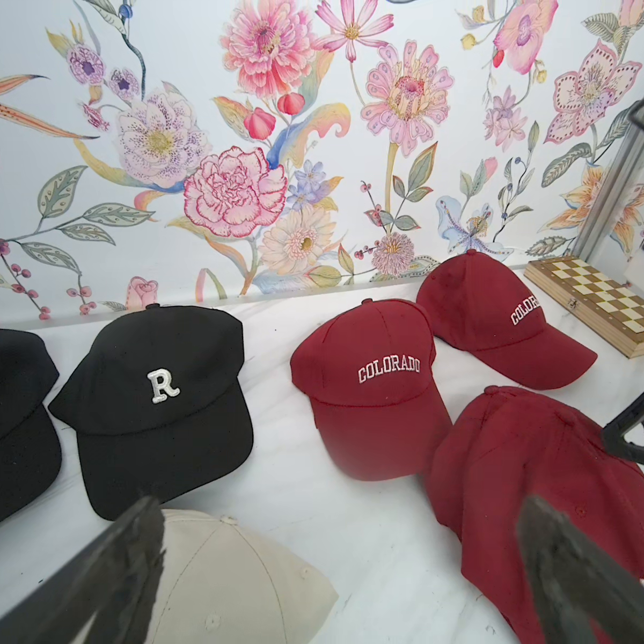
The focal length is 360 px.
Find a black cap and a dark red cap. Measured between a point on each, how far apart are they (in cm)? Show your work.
Black cap: at (152, 403), depth ≈ 37.4 cm
Dark red cap: at (538, 450), depth ≈ 29.3 cm
Gap in the image plane ≈ 35.6 cm
Depth gap = 37.4 − 29.3 = 8.1 cm
Distance = √(gap in the image plane² + depth gap²) = √(35.6² + 8.1²) = 36.5 cm
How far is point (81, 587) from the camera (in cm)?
6.8
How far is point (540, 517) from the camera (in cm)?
8.7
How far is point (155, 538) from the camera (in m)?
0.09
